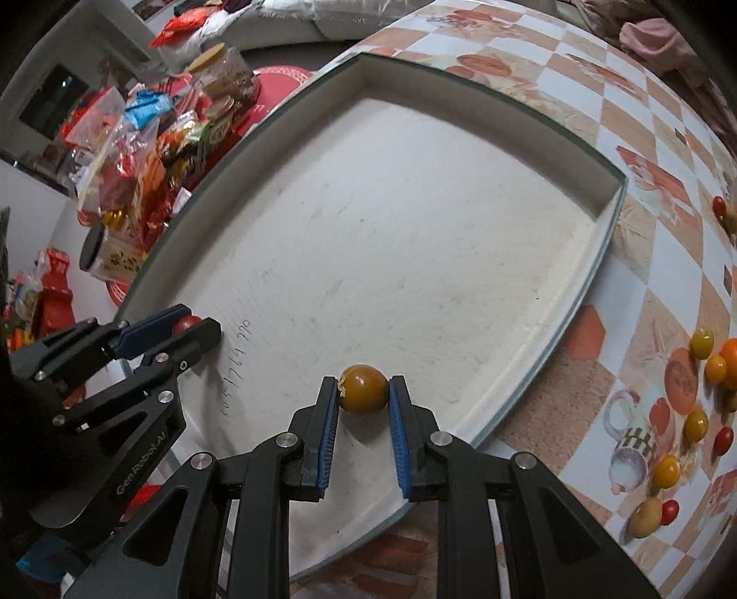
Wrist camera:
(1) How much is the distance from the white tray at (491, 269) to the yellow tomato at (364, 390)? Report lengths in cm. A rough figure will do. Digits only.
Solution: 9
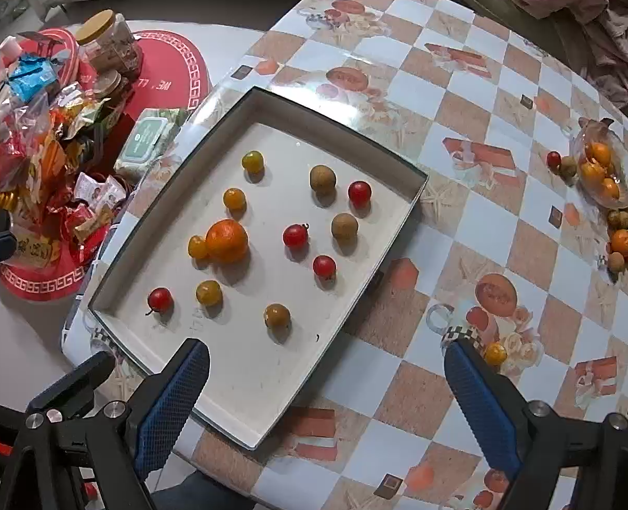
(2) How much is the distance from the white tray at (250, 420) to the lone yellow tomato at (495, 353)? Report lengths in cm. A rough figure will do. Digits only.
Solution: 23
